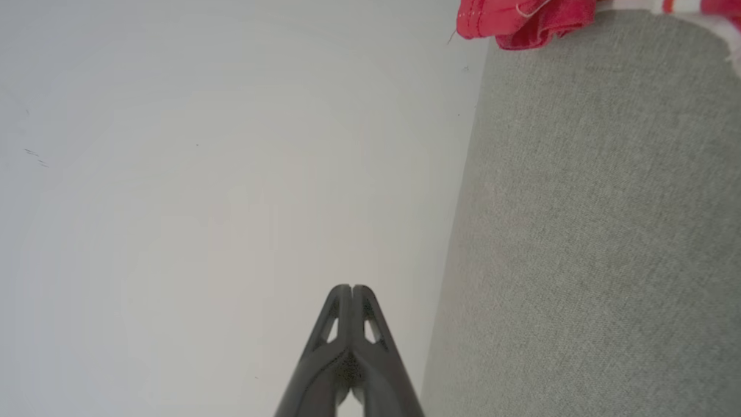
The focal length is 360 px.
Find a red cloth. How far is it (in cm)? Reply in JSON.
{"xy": [527, 6], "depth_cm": 16.1}
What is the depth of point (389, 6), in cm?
49.2
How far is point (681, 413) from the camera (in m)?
0.132
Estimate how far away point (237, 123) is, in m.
0.530
